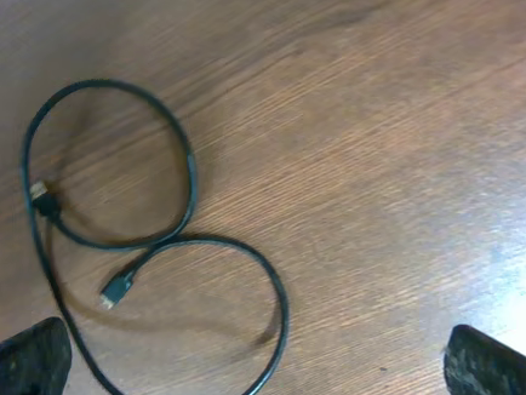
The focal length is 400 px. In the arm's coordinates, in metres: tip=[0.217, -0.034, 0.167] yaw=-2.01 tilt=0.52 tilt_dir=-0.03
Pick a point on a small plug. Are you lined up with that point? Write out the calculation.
Small plug: at (44, 199)
Where the gripper would land: (320, 261)
Error right in the picture ~ -0.218 m
Error up in the picture ~ 0.042 m
Picture right, in the arm's axes = (cos(yaw), sin(yaw)) = (cos(-2.01), sin(-2.01)) = (-0.425, -0.905)
Picture up, in the arm's axes = (-sin(yaw), cos(yaw)) = (0.905, -0.425)
Move = error right * picture right + error up * picture up = -0.218 * (-0.425, -0.905) + 0.042 * (0.905, -0.425) = (0.131, 0.179) m
New position = tip + move = (0.217, -0.034) + (0.131, 0.179) = (0.348, 0.145) m
Length of the move = sqrt(0.131**2 + 0.179**2) = 0.222 m
Lined up (within 0.02 m)? 0.222 >= 0.02, so no
